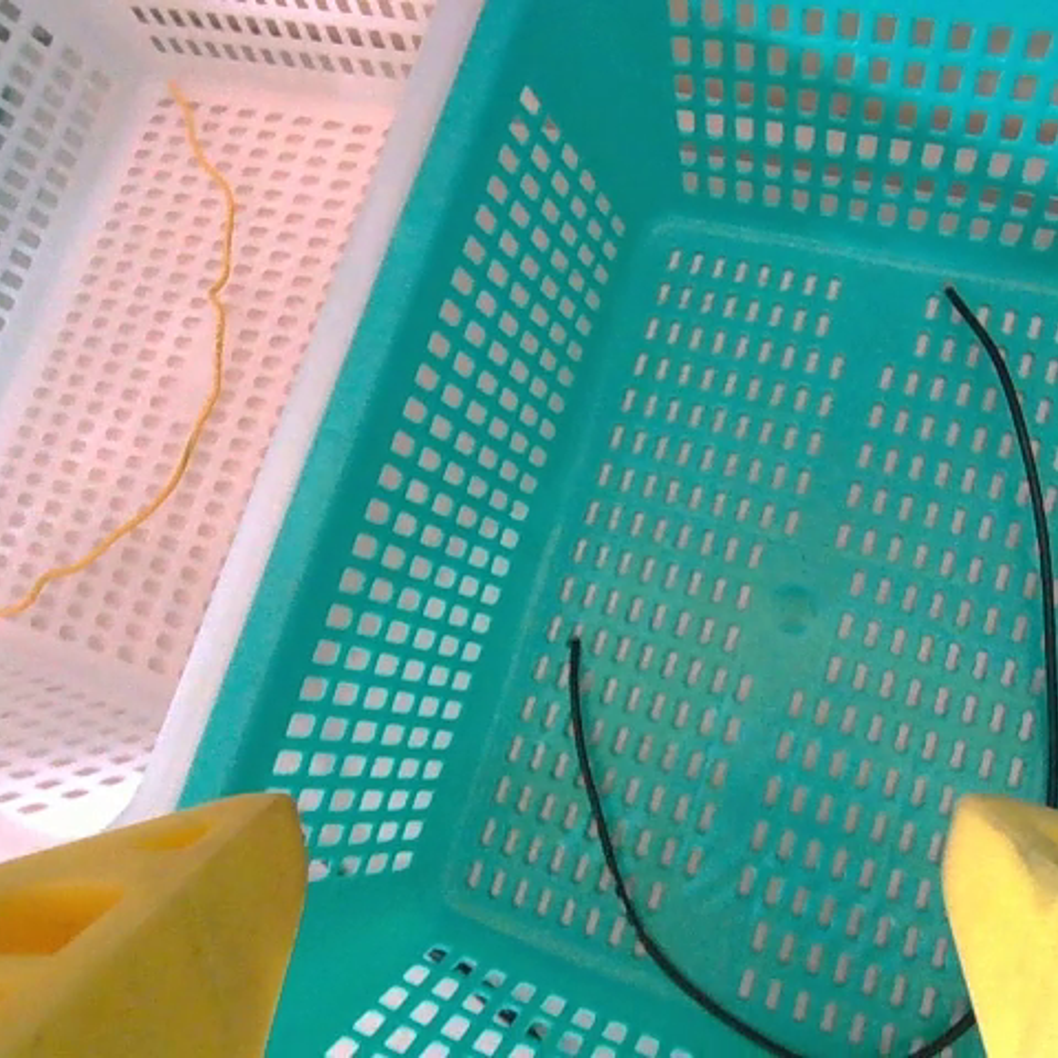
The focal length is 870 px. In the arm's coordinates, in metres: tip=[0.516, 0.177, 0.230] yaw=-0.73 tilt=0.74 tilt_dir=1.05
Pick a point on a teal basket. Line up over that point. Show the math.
Teal basket: at (668, 406)
Spot straight below the gripper: (737, 778)
Offset right in the picture ≈ -0.022 m
Offset up in the picture ≈ 0.135 m
Picture right, in the arm's axes = (cos(yaw), sin(yaw)) = (cos(-0.73), sin(-0.73)) = (0.745, -0.667)
Picture up, in the arm's axes = (-sin(yaw), cos(yaw)) = (0.667, 0.745)
Move = offset right × picture right + offset up × picture up = -0.022 × (0.745, -0.667) + 0.135 × (0.667, 0.745) = (0.074, 0.115) m
Target = tip + move = (0.516, 0.177) + (0.074, 0.115) = (0.590, 0.292) m
Length of the move = √(0.074² + 0.115²) = 0.137 m
Lined up before moving (within 0.02 m)? 0.137 ≥ 0.02, so no
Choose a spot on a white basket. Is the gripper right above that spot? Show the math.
White basket: at (67, 210)
Spot straight below the gripper: (737, 778)
Offset right in the picture ≈ -0.300 m
Offset up in the picture ≈ 0.250 m
Picture right, in the arm's axes = (cos(yaw), sin(yaw)) = (cos(-0.73), sin(-0.73)) = (0.745, -0.667)
Picture up, in the arm's axes = (-sin(yaw), cos(yaw)) = (0.667, 0.745)
Move = offset right × picture right + offset up × picture up = -0.300 × (0.745, -0.667) + 0.250 × (0.667, 0.745) = (-0.057, 0.386) m
Target = tip + move = (0.516, 0.177) + (-0.057, 0.386) = (0.459, 0.563) m
Length of the move = √((-0.057)² + 0.386²) = 0.390 m
Lined up (within 0.02 m)? 0.390 ≥ 0.02, so no
